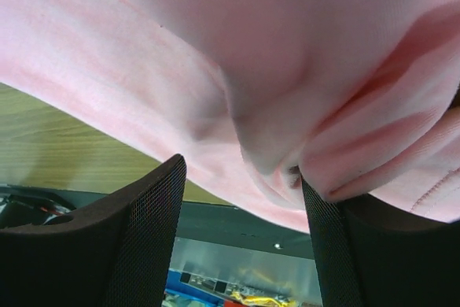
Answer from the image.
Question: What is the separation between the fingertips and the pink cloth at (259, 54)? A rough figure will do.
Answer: Approximately 6 centimetres.

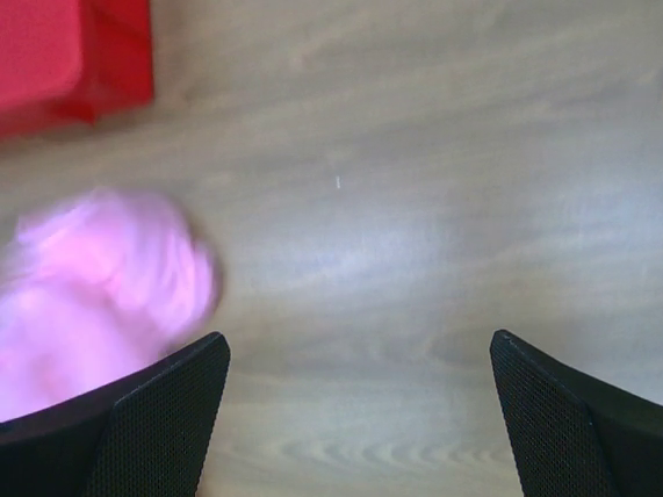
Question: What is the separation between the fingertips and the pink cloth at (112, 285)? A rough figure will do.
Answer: Approximately 28 centimetres.

